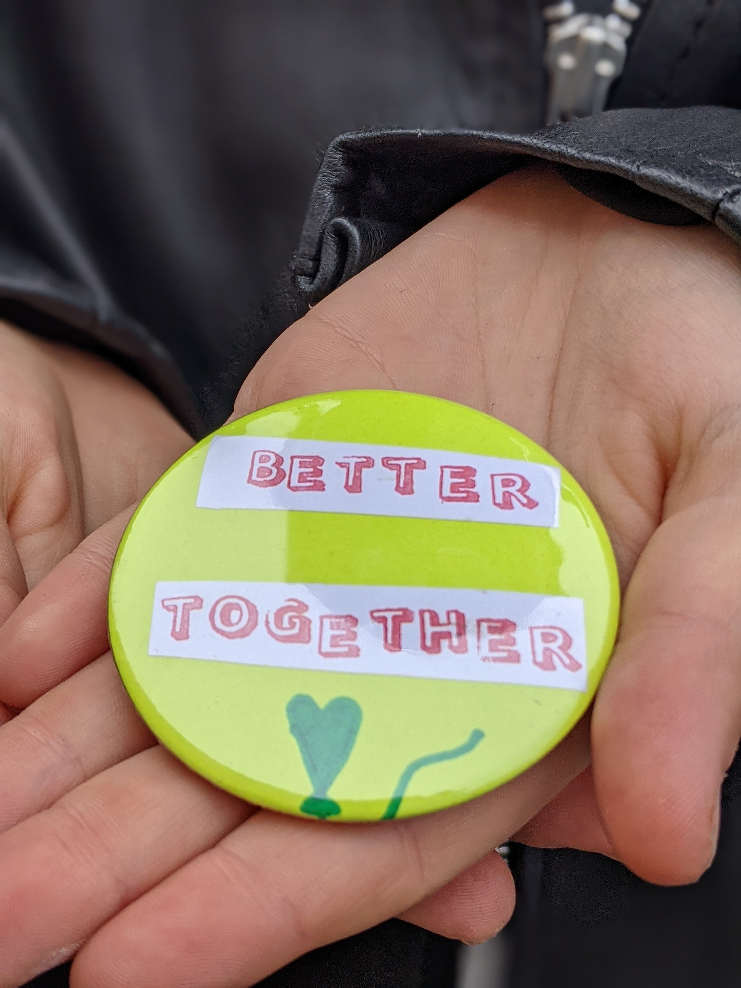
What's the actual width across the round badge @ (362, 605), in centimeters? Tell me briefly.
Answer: The round badge @ (362, 605) measures 7.5 cm across.
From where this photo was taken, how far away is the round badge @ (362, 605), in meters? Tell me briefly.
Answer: The distance from the camera to the round badge @ (362, 605) is 0.173 m.
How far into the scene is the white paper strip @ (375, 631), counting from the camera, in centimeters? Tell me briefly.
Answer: The z-distance from the camera to the white paper strip @ (375, 631) is 17.0 cm.
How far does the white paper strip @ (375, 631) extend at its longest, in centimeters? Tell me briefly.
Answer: The longest visible dimension of the white paper strip @ (375, 631) is 6.3 cm.
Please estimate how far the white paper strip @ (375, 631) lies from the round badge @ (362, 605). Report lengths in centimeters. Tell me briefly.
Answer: The white paper strip @ (375, 631) and the round badge @ (362, 605) are 0.5 cm apart.
